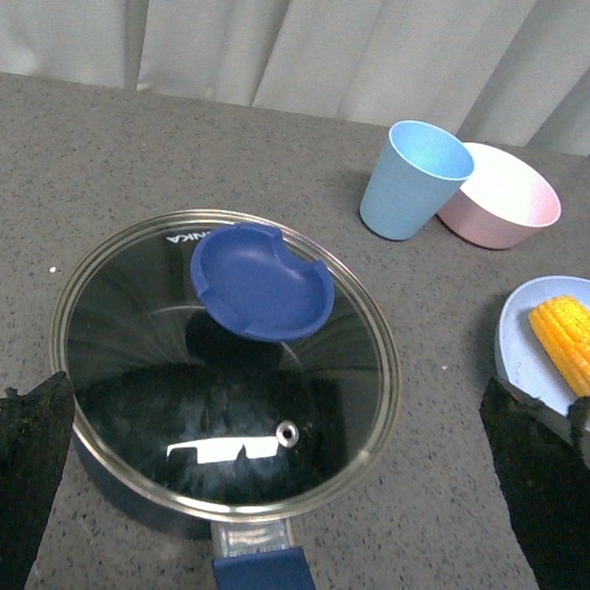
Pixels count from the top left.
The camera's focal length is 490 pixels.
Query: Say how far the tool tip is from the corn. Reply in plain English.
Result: 0.350 m.
